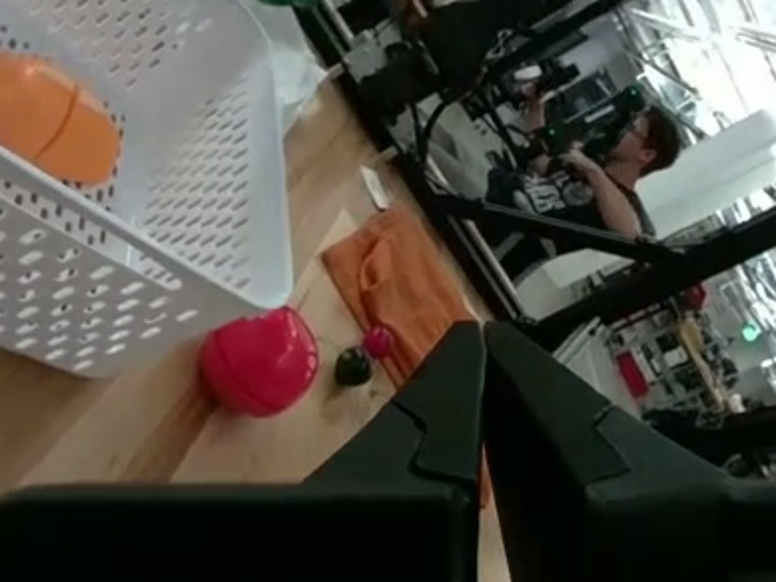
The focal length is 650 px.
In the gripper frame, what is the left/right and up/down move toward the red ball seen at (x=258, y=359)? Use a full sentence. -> The in-plane displacement from the gripper axis to the red ball seen at (x=258, y=359) amounts to 9.1 centimeters left and 9.5 centimeters down.
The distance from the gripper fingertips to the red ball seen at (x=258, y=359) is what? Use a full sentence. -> The separation between the fingertips and the red ball seen at (x=258, y=359) measures 20.8 centimeters.
